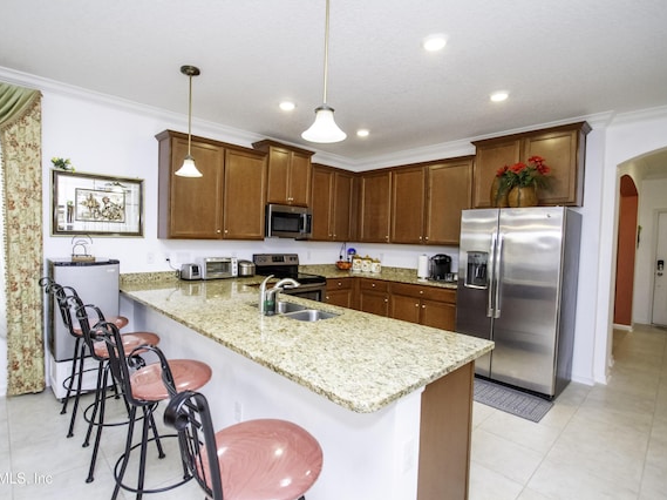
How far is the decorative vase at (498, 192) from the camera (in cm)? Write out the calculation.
Edges: (495, 176), (493, 207)
Actual size ≈ 30.8 cm
Size in the image = √((495 − 493)² + (207 − 176)²) = 31 px
Focal length ≈ 340 px
Depth = focal length × actual size / size in the image = 340 × 30.8 / 31 = 337.8 cm
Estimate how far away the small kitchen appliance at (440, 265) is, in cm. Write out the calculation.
Edges: (440, 253), (440, 280)
Actual size ≈ 34.1 cm
Size in the image = 280 − 253 = 27 px
Depth = focal length × actual size / size in the image = 340 × 34.1 / 27 = 429.4 cm
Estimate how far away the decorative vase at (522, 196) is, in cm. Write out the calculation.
Edges: (507, 197), (537, 197)
Actual size ≈ 28.4 cm
Size in the image = 537 − 507 = 30 px
Depth = focal length × actual size / size in the image = 340 × 28.4 / 30 = 321.9 cm
